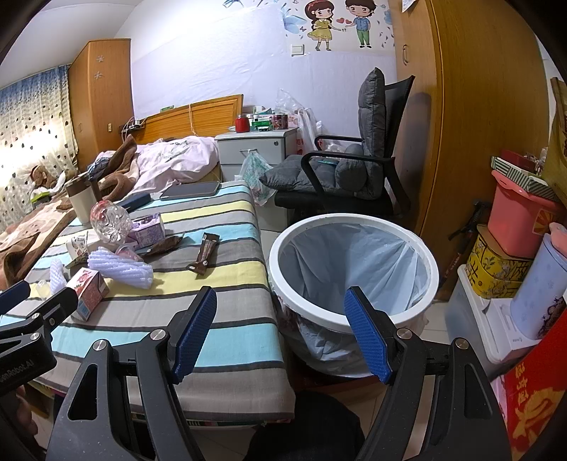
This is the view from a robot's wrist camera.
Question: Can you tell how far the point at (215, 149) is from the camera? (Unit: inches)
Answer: That's 45 in.

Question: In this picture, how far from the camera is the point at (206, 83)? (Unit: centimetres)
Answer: I'd say 136 cm.

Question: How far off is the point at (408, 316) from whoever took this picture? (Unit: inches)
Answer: Somewhere near 7 in.

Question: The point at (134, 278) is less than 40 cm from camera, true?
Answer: Yes.

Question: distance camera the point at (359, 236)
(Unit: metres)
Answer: The point at (359, 236) sits about 0.38 m away.

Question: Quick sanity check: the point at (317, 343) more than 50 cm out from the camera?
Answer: No.

